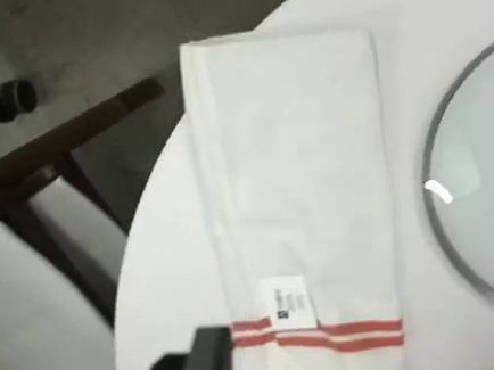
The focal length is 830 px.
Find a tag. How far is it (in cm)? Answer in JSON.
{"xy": [281, 288], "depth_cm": 70.8}
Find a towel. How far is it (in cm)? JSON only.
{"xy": [281, 92], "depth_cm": 63.2}
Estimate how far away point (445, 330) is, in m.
0.697
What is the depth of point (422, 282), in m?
0.684
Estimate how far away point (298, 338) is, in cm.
72.2
